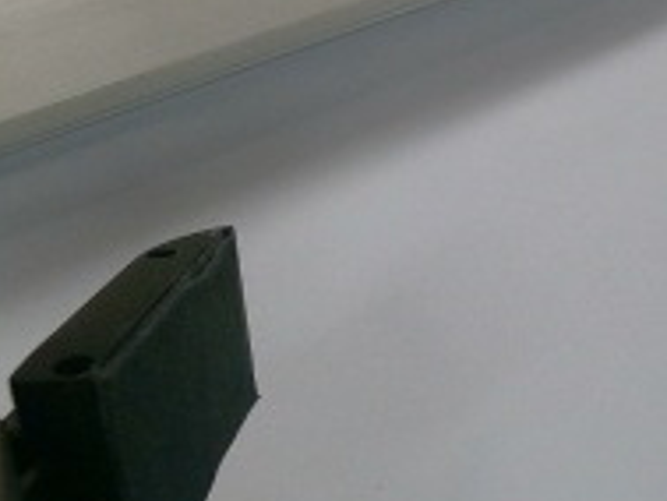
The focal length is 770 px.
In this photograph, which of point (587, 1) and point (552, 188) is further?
point (587, 1)

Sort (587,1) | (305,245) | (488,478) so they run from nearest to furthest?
(488,478)
(305,245)
(587,1)

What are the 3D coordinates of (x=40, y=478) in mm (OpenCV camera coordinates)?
(-28, 22, 78)

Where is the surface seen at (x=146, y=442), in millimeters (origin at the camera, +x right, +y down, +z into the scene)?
(-19, 20, 83)

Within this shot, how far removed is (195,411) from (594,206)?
0.610 ft

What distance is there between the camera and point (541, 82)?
274 millimetres

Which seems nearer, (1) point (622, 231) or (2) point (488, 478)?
(2) point (488, 478)

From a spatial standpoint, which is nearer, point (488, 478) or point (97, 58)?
point (488, 478)

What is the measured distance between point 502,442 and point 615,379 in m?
0.04

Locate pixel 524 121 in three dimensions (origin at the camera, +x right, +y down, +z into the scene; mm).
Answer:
(66, -45, 262)

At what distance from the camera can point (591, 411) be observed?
20.4 centimetres

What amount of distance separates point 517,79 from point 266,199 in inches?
4.15

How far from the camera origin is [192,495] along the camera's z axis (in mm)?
93

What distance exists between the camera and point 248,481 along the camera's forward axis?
186 millimetres

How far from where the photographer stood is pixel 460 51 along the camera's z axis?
0.910 ft

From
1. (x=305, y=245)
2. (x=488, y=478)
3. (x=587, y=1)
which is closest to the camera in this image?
(x=488, y=478)

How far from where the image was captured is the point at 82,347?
8.1 centimetres

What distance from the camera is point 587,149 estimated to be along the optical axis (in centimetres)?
25.9

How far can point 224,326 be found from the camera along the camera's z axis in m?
0.10

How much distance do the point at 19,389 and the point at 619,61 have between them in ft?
0.87

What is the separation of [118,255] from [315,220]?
5.4 cm

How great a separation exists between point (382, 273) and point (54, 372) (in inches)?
5.92

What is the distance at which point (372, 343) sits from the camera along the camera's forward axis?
20.9 cm
